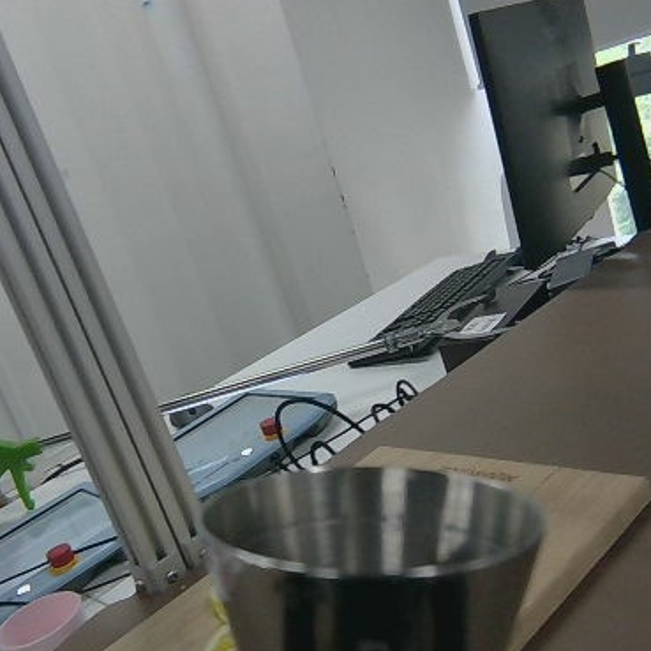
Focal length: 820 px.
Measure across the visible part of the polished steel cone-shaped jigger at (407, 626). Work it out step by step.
Physical size ~ 6.0 cm
Edge pixels: (231, 626), (510, 626)
Apparent size = 510 - 231 = 279 px
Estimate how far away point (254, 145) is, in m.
2.62
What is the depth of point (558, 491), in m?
0.55
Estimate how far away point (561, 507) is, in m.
0.53
